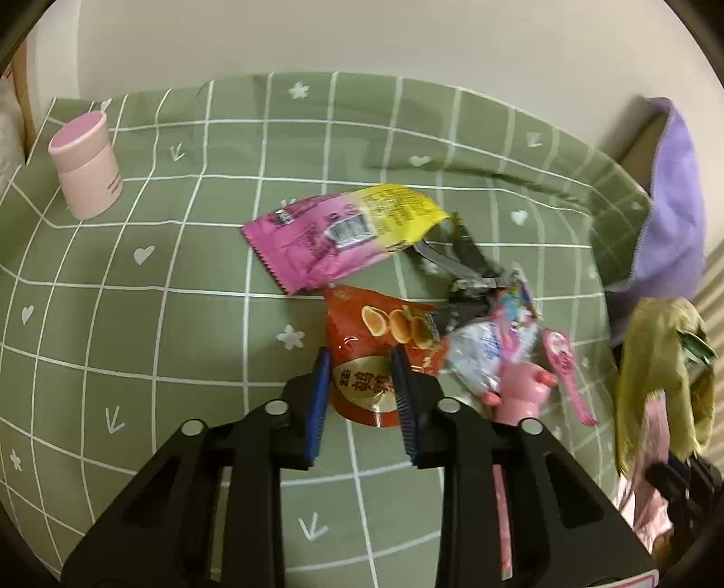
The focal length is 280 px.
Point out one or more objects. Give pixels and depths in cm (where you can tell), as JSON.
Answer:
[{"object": "green checked cloth", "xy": [180, 316], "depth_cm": 12.3}, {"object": "red snack packet", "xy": [375, 344], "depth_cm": 11.8}, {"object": "black wrapper", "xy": [466, 257], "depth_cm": 18.4}, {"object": "pink cup", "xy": [86, 168]}]

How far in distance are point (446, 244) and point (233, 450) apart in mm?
191

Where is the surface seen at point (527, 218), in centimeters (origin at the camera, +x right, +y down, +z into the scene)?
(14.8, -6.2, 20.6)

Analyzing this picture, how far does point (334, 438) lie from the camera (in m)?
0.12

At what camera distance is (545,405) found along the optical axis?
17.0 centimetres

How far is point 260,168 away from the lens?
0.19 m

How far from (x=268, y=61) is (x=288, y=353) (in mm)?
201

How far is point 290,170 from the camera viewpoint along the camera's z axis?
0.632ft

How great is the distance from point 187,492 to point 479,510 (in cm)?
6.4

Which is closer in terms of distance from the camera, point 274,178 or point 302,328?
point 302,328

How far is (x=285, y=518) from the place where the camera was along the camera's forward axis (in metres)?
0.09

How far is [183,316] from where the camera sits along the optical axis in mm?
123

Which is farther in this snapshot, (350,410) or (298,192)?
(298,192)

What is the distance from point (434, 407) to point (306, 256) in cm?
10.7

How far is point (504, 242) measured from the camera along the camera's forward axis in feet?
0.69

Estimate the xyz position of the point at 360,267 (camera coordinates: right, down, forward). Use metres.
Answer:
(0.001, -0.013, 0.165)

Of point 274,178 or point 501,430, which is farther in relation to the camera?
point 274,178

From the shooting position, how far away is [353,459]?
117 millimetres
